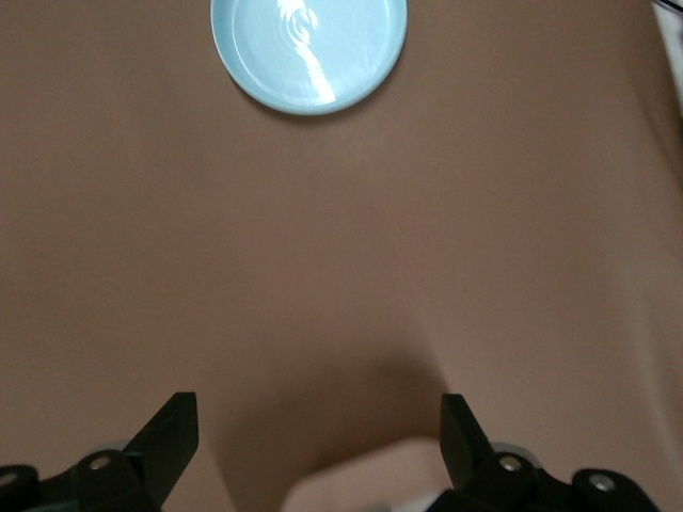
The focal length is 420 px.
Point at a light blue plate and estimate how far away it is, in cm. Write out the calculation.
Location: (310, 58)
Edges: (222, 57), (397, 57)
Span in the image = 397 - 222 = 175 px
Actual span ≈ 16.9 cm
Depth = focal length * actual span / span in the image = 420 * 16.9 / 175 = 40.6 cm
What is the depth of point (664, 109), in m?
0.405
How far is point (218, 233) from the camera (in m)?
0.419
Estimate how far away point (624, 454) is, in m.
0.425
